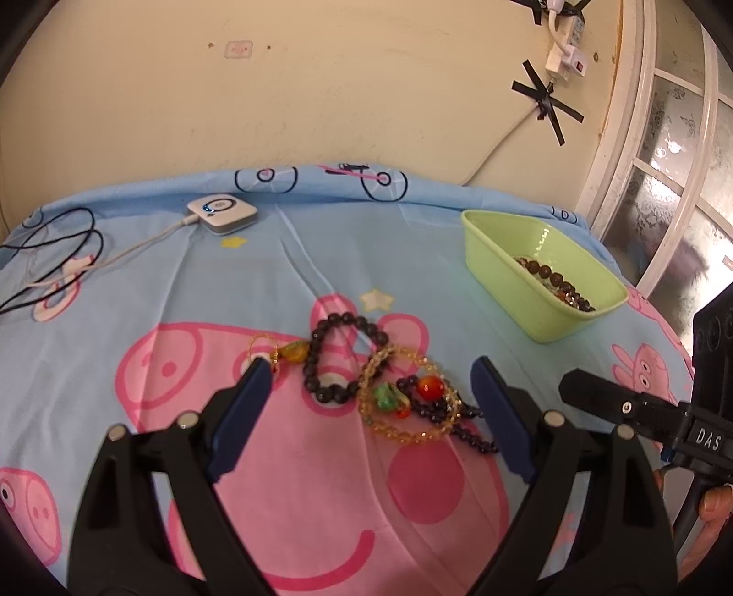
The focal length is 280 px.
How far away from the viewer does the point at (x=213, y=130) sit? Give it in inches. Answer in JSON.
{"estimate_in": 11.0}
What's the distance to the point at (x=352, y=466) from the camera position? Give it in inches. Answer in JSON.
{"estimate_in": 4.8}
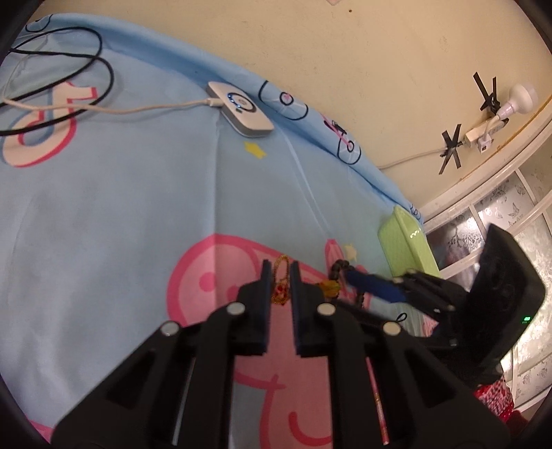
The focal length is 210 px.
How far away from the viewer does the point at (x=378, y=263) sit? Give it in inches. Answer in JSON.
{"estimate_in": 11.0}
What's the distance to the point at (x=222, y=288) from the camera position? Give it in inches. Answer in JSON.
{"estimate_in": 4.7}
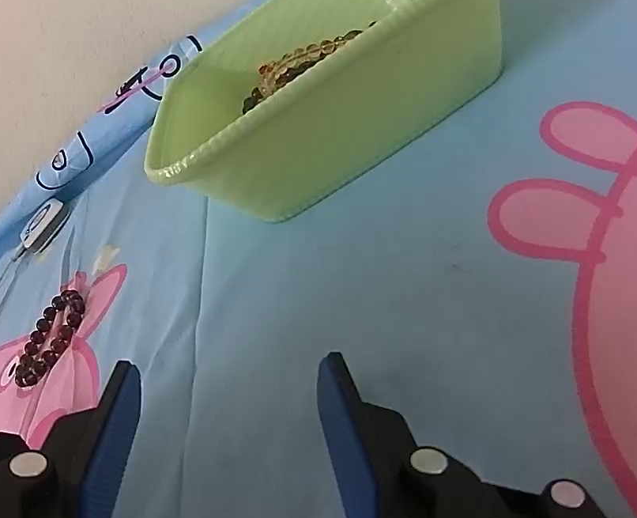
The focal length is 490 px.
How far away from the viewer does the point at (x=590, y=414) sit? Give it in inches. Answer in JSON.
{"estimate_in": 3.6}
What's the distance to the point at (x=628, y=244) from the camera position? Give it in inches. Answer in JSON.
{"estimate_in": 4.3}
